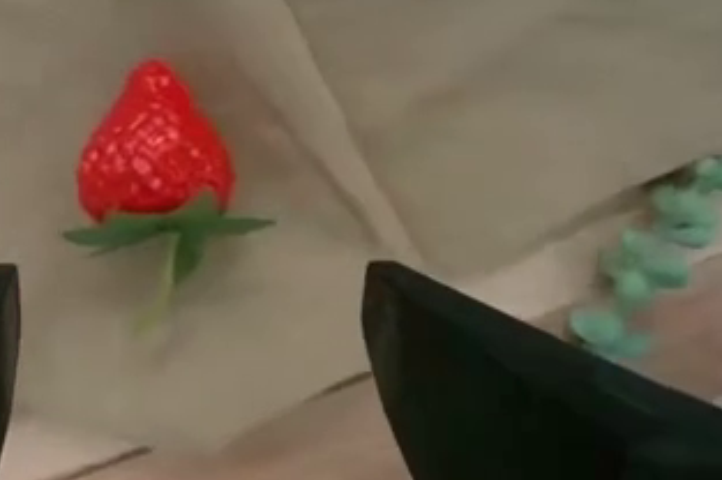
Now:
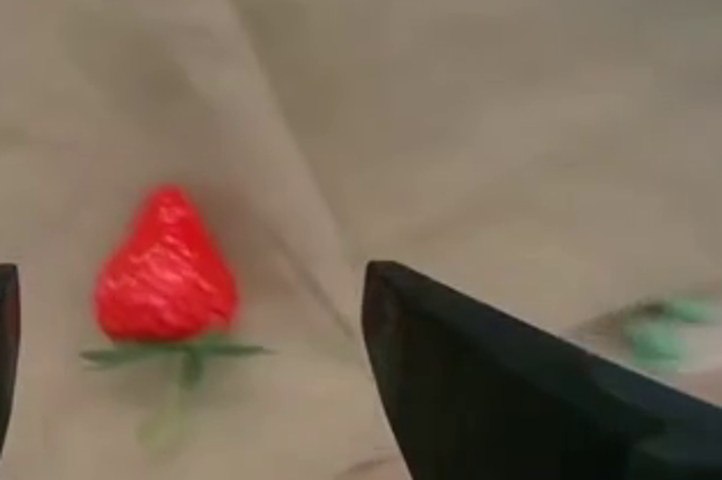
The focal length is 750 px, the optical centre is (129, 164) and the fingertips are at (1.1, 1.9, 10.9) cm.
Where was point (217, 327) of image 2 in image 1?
[211, 198]
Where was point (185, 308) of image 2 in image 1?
[175, 177]
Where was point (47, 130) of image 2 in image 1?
out of view
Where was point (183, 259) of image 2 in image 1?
[171, 128]
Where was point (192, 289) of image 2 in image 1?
[182, 157]
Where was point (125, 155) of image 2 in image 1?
[104, 22]
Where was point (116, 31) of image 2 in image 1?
out of view
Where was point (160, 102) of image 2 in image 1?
out of view
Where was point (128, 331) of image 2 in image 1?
[112, 204]
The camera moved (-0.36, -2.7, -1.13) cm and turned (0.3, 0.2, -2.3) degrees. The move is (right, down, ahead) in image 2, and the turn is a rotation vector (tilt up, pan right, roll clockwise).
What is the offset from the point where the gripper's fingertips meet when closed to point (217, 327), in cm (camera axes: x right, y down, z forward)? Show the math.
In image 1: (211, 198)
Lens distortion: small
Corrected for the turn = (211, 198) rotated by (-0.3, -0.2, 2.3) degrees = (207, 205)
Parallax in y = 205 − 327 = -122 px
Pixels from centre = 205 − 164 = 41 px
Depth = (focal length × move down − pixels from centre × move ahead) / parallax = (750 × (-2.7) − 41 × (-1.13)) / (-122) = (-2025 − (-46.33)) / (-122) = -1978.67 / (-122) = 16.2 cm
Right of the camera = (x − centre x) × depth / focal length = (217 − 129) × 16.2 / 750 = 1.9 cm
Down from the camera = (y − centre y) × depth / focal length = (327 − 164) × 16.2 / 750 = 3.5 cm
From the fingertips = (right, down, depth) − fingertips = (1.9, 3.5, 16.2) − (1.1, 1.9, 10.9) = (0.8, 1.6, 5.3) cm
Between the fingers? no
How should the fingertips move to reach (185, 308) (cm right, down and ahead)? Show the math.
In image 1: (175, 177)
Lens distortion: small
Corrected for the turn = (175, 177) rotated by (-0.3, -0.2, 2.3) degrees = (172, 183)
Parallax in y = 183 − 308 = -125 px
Pixels from centre = 183 − 164 = 19 px
Depth = (focal length × move down − pixels from centre × move ahead) / parallax = (750 × (-2.7) − 19 × (-1.13)) / (-125) = (-2025 − (-21.47)) / (-125) = -2003.53 / (-125) = 16.0 cm
Right of the camera = (x − centre x) × depth / focal length = (185 − 129) × 16.0 / 750 = 1.2 cm
Down from the camera = (y − centre y) × depth / focal length = (308 − 164) × 16.0 / 750 = 3.1 cm
From the fingertips = (right, down, depth) − fingertips = (1.2, 3.1, 16.0) − (1.1, 1.9, 10.9) = (0.1, 1.2, 5.1) cm
Between the fingers? no
